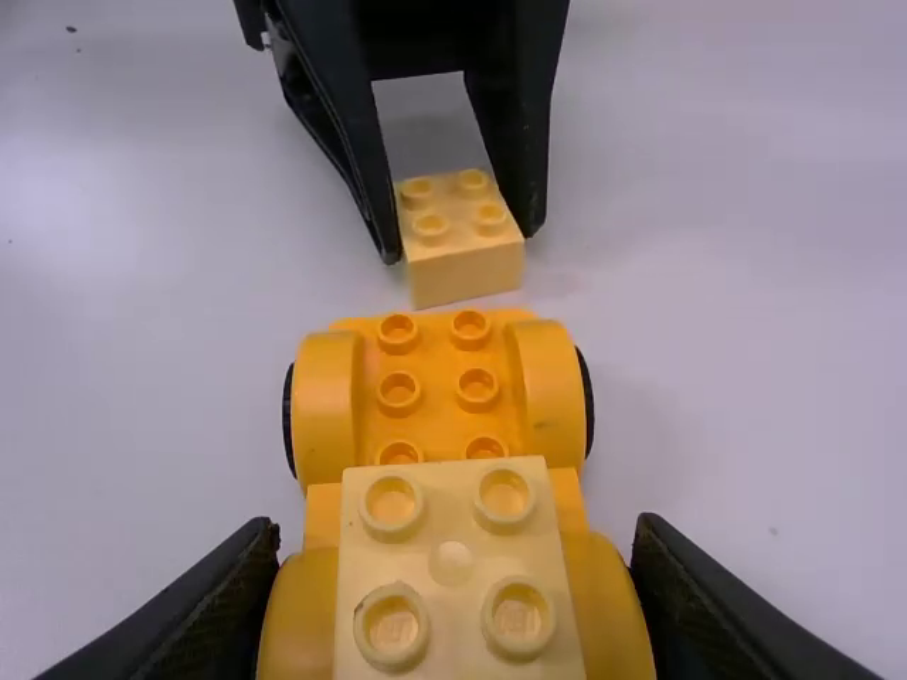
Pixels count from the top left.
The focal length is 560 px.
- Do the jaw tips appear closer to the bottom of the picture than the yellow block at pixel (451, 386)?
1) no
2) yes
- 2
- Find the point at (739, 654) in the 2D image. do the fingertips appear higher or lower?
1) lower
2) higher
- 2
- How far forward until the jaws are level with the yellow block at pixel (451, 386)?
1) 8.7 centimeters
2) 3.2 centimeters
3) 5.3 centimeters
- 2
